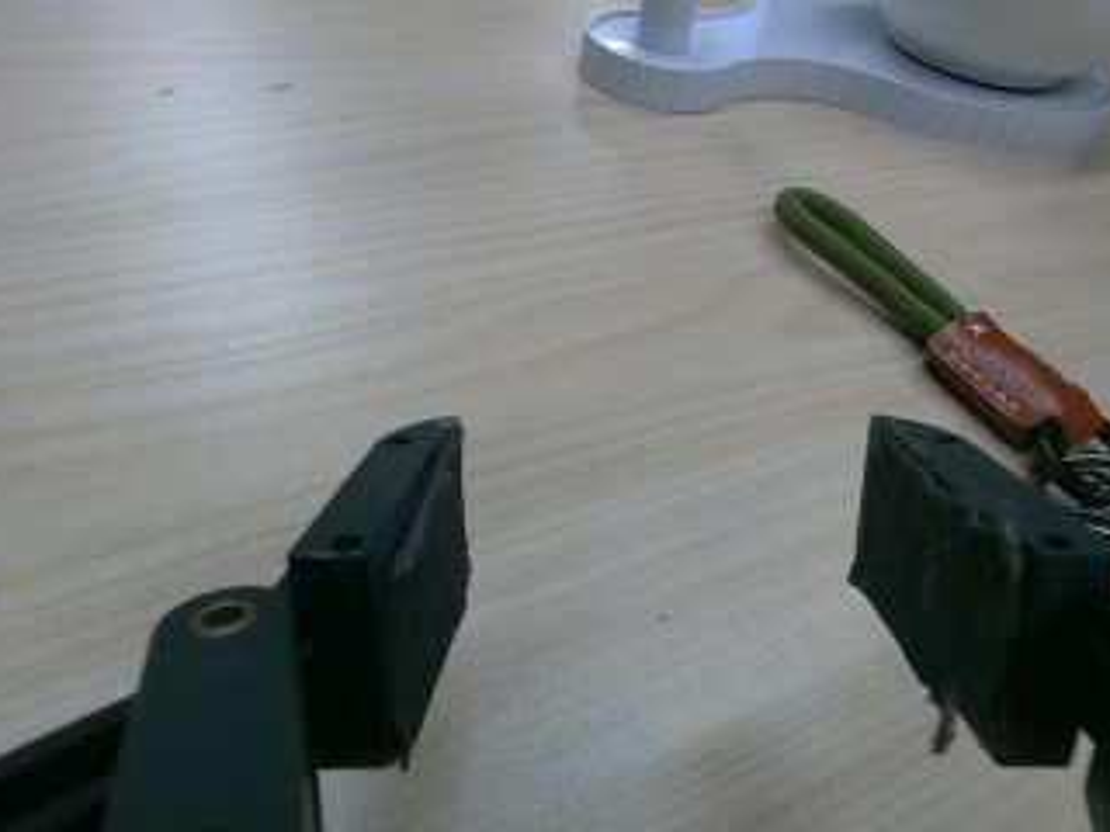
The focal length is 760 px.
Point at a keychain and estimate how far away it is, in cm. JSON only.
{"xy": [1090, 462], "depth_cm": 16.4}
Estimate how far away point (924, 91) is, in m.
0.285
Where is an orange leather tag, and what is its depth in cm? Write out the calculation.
Location: (1000, 372)
Edge pixels: (937, 330), (1080, 440)
Size in pixels = sqrt((1080 - 937)**2 + (440 - 330)**2) = 180 px
Physical size ~ 4.0 cm
Distance from the camera = focal length * physical size / size in pixels = 760 * 4.0 / 180 = 16.9 cm
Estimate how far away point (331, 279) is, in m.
0.179
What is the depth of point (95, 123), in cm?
20.8
